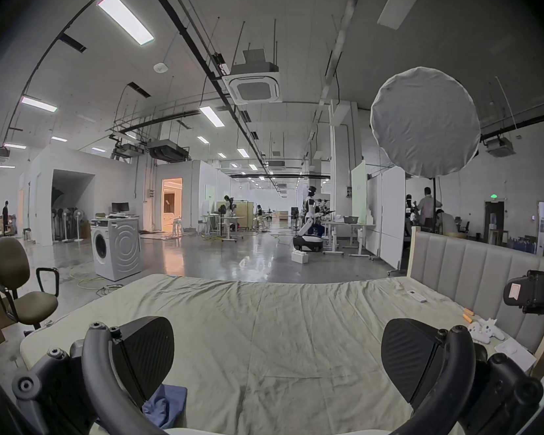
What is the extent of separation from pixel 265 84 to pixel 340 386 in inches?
152.57

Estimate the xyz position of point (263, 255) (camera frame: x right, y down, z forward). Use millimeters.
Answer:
(-187, 827, 4061)

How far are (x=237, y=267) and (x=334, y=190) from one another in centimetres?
427.7

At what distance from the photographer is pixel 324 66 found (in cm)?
415.6

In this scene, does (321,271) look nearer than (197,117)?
Yes

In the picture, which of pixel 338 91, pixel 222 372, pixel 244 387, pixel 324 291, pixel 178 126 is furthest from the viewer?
pixel 178 126

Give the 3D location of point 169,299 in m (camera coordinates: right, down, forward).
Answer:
(-0.553, 0.429, 0.837)

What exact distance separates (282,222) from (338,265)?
451.4 centimetres

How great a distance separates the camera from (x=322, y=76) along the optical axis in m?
4.61

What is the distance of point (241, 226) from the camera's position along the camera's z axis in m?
7.63

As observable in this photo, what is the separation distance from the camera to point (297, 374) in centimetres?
41.1

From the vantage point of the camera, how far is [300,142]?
839.7 centimetres

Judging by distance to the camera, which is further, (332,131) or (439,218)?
(332,131)

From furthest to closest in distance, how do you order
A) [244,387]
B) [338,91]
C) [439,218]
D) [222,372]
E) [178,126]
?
[178,126]
[338,91]
[439,218]
[222,372]
[244,387]

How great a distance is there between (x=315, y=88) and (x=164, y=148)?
5760 mm

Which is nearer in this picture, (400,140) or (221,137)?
(400,140)

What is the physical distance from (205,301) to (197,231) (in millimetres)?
6411

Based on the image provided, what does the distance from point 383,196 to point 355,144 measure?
349.0cm

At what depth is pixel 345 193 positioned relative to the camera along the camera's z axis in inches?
230.46

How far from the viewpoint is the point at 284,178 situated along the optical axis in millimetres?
7939

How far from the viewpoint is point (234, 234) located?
21.703 ft

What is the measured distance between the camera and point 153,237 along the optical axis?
569.7cm

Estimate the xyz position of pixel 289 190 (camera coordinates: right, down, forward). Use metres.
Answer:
(0.751, -1.135, 7.826)
